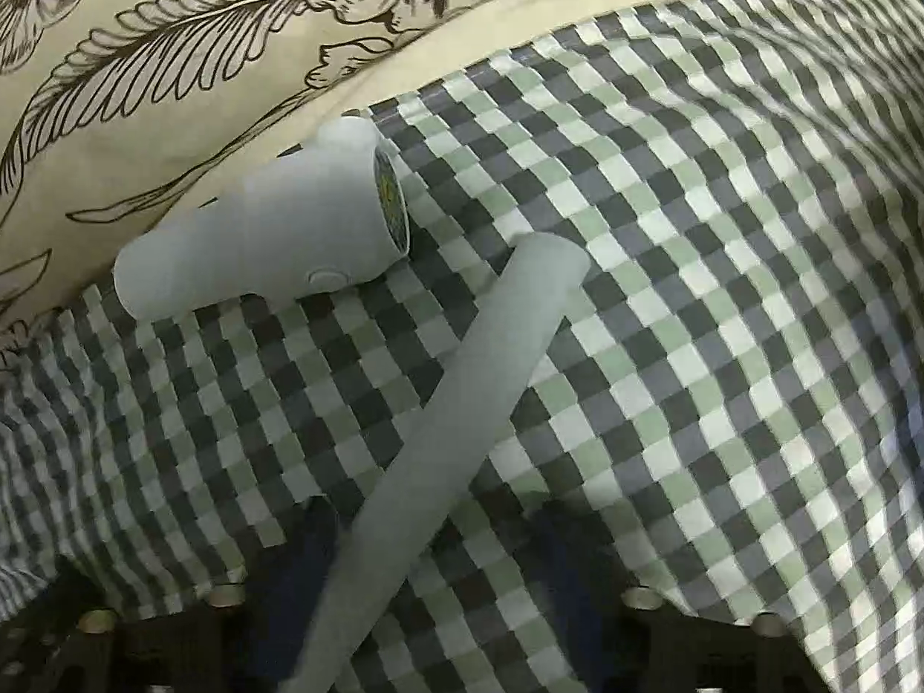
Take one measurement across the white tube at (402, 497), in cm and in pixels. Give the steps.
Real size ≈ 2.0 cm
Opposite edges: (378, 483), (443, 521)
Size in pixels = √((443 − 378)² + (521 − 483)²) = 75 px
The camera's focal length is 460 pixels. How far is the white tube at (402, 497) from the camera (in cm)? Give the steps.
Distance = focal length × real size ÷ size in pixels = 460 × 2.0 ÷ 75 = 12.3 cm
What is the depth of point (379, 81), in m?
0.14
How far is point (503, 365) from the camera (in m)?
0.12
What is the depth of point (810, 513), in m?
0.10
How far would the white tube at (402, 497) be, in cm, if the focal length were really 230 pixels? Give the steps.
Distance = focal length × real size ÷ size in pixels = 230 × 2.0 ÷ 75 = 6.1 cm
